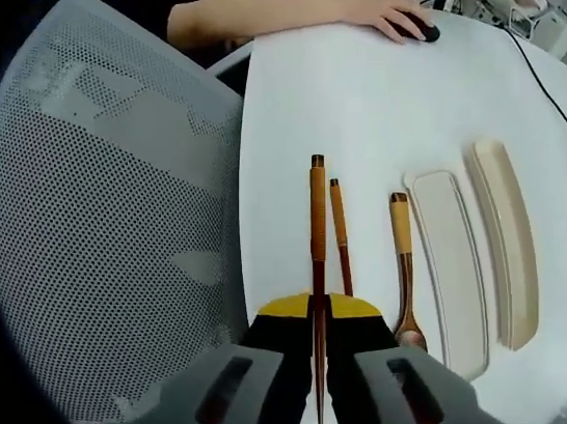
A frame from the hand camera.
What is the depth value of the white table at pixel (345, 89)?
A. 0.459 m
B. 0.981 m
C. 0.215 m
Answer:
C.
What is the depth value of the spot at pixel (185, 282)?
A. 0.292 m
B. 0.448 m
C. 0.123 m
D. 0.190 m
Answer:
D.
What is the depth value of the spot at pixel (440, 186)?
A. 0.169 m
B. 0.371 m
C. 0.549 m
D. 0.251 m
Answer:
A.
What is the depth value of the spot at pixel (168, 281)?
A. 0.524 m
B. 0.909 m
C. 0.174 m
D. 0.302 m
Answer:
C.
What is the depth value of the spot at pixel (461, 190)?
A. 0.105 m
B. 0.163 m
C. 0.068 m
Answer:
B.
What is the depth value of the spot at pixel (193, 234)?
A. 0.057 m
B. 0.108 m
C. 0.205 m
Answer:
C.
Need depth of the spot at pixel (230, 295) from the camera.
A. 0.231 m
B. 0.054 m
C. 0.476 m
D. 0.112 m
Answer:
A.
